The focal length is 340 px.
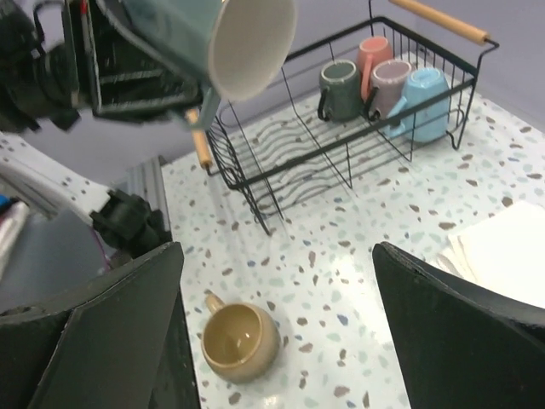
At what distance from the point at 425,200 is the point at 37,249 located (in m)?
0.845

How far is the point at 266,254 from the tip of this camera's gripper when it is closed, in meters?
0.449

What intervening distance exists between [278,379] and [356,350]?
0.115 metres

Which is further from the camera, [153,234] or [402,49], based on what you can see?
[402,49]

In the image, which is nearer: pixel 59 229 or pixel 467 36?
pixel 467 36

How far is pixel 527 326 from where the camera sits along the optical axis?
60mm

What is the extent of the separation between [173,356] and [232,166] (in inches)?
16.16

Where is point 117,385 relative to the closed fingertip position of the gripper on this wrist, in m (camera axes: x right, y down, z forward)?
(-0.044, 0.031, -0.057)

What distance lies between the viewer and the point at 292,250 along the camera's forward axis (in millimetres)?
583

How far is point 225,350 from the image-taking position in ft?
1.522

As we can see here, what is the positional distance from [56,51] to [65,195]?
319mm

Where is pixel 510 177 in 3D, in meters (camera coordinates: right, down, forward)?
(0.386, -0.053, 0.553)

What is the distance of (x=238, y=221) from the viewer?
660 mm

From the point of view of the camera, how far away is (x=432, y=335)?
9.3 cm

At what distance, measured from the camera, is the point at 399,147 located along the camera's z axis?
661 millimetres

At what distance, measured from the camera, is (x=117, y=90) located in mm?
256

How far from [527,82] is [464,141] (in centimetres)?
14.6

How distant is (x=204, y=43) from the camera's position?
20.3 centimetres

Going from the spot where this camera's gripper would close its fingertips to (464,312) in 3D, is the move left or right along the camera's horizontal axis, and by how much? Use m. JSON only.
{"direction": "right", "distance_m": 0.044}

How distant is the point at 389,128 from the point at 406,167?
3.17 inches

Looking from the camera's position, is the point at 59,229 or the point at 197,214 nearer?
the point at 197,214

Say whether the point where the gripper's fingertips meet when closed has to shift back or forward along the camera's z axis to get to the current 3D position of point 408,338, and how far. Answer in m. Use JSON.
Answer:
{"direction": "back", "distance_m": 0.038}

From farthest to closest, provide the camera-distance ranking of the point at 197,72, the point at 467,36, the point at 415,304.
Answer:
1. the point at 467,36
2. the point at 197,72
3. the point at 415,304

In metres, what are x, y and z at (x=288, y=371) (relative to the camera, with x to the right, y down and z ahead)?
(0.013, 0.225, 0.464)

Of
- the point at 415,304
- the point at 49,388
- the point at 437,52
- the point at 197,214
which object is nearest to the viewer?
the point at 49,388

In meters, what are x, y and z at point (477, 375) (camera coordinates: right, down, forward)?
(0.043, 0.036, 0.072)

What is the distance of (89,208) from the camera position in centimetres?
54.0
